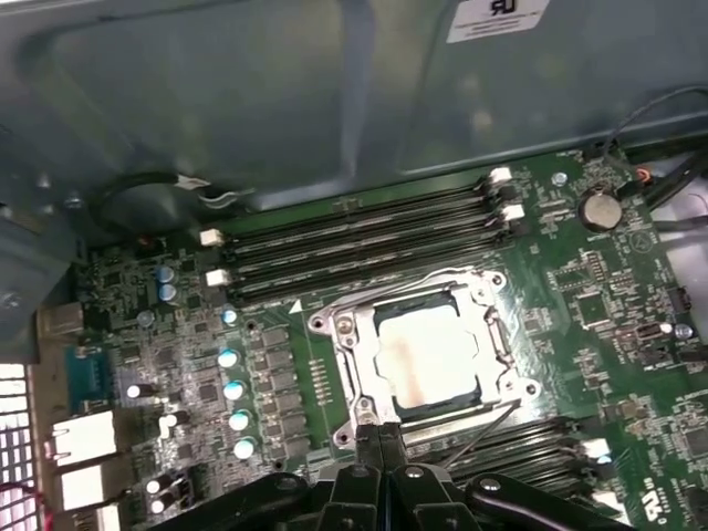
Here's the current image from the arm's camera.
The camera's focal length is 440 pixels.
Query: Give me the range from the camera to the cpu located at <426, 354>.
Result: about 0.209 m
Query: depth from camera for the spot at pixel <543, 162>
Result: about 0.244 m
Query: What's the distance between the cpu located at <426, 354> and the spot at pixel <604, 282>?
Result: about 0.105 m
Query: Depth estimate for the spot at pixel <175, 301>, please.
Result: about 0.217 m
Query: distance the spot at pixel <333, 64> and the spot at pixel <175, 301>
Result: about 0.139 m
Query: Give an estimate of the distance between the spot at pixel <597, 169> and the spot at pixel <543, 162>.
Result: about 0.031 m
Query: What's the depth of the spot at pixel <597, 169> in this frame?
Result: about 0.244 m
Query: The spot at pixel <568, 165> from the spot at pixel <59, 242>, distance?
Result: about 0.250 m
